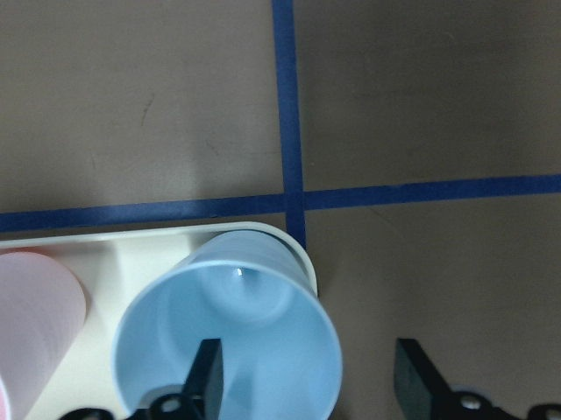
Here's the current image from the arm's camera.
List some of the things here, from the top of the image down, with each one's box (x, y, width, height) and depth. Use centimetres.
1. white tray: [0, 222, 316, 198]; 21.3 cm
2. light blue plastic cup: [112, 231, 230, 189]; 21.6 cm
3. pink plastic cup: [0, 252, 86, 168]; 17.3 cm

